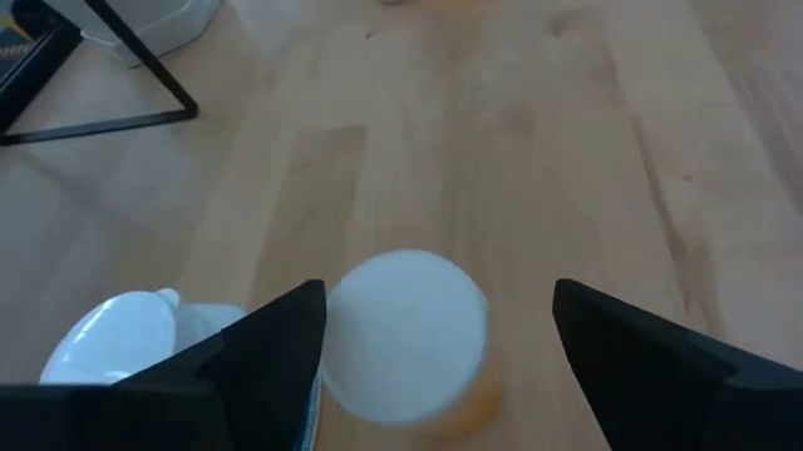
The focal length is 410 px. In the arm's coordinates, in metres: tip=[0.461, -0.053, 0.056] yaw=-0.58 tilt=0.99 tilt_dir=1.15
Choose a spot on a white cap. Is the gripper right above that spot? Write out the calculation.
White cap: pixel (404, 337)
Going straight down, the gripper lands at: (442, 299)
Gap right in the image ~ -0.010 m
Gap up in the image ~ -0.011 m
Image right, in the arm's axes = (cos(yaw), sin(yaw)) = (cos(-0.58), sin(-0.58)) = (0.836, -0.548)
Image up, in the arm's axes = (-sin(yaw), cos(yaw)) = (0.548, 0.836)
Move = gap right * image right + gap up * image up = -0.010 * (0.836, -0.548) + (-0.011) * (0.548, 0.836) = (-0.014, -0.004) m
Goal = tip + move = (0.461, -0.053) + (-0.014, -0.004) = (0.447, -0.057) m
Length of the move = sqrt((-0.014)**2 + (-0.004)**2) = 0.015 m
Lined up (within 0.02 m)? 0.015 < 0.02, so yes
